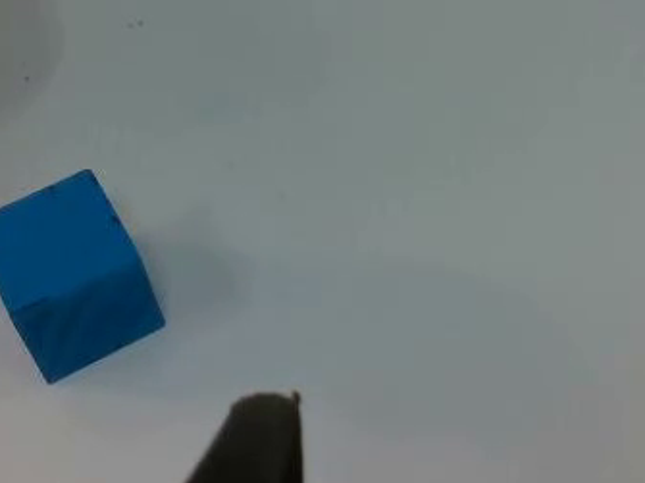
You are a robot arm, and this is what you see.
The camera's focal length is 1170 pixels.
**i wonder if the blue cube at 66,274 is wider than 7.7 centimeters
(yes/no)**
no

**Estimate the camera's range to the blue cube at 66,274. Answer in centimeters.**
41.6

